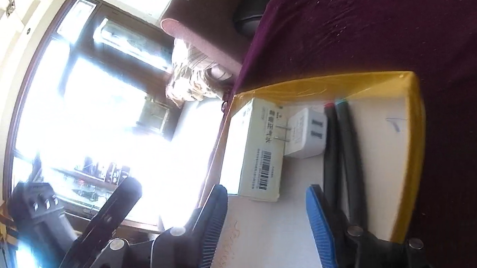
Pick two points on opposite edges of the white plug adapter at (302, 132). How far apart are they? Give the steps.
Real size: about 3.8 cm
Edges: (288, 131), (326, 135)
Apparent size = sqrt((326 - 288)^2 + (135 - 131)^2) = 38 px
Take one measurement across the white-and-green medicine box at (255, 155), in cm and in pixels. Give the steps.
Real size: about 9.9 cm
Edges: (248, 197), (265, 100)
Apparent size = sqrt((265 - 248)^2 + (197 - 100)^2) = 98 px
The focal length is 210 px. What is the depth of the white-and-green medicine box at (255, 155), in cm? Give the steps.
Depth = focal length * real size / apparent size = 210 * 9.9 / 98 = 21.2 cm
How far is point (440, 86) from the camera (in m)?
0.133
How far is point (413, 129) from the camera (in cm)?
11.3
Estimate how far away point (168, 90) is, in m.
2.312
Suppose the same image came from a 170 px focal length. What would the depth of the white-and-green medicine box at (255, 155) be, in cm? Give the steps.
Depth = focal length * real size / apparent size = 170 * 9.9 / 98 = 17.2 cm
